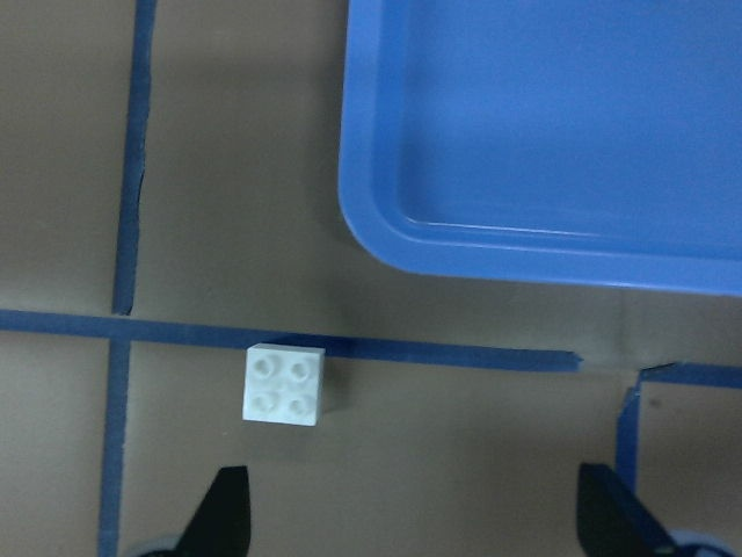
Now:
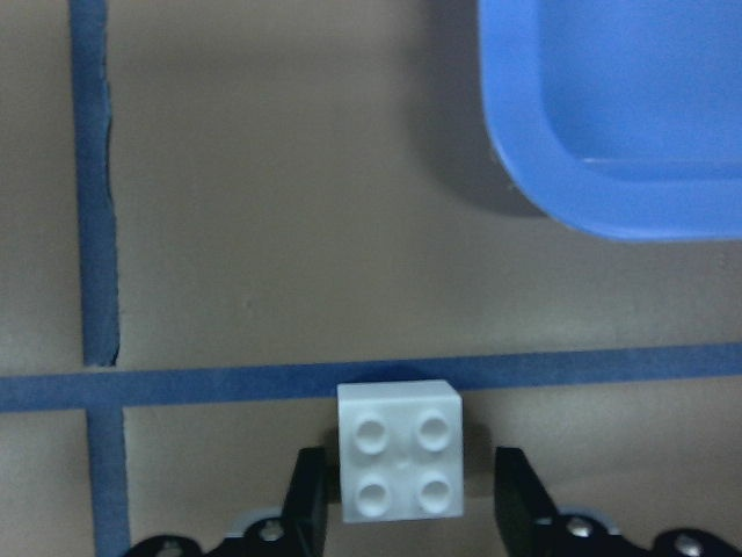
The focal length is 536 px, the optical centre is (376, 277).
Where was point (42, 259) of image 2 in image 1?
[95, 248]
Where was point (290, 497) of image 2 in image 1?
on the gripper
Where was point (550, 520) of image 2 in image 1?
on the gripper
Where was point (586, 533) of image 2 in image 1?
on the gripper
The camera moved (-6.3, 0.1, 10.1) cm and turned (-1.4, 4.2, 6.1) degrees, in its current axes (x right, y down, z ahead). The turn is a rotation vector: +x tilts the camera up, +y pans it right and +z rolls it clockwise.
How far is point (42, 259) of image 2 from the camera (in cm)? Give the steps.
Same point in image 1: (95, 248)
Lens distortion: small
With the camera's turn undone = (95, 248) rotated by (1.4, -4.2, -6.1) degrees = (40, 267)
Disparity in y = 267 − 259 = 8 px, too small to triangulate
Depth ≈ 15.6 cm
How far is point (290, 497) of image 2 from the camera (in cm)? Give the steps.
Same point in image 1: it moves with the camera, so can't triangulate
Depth ≈ 12.7 cm
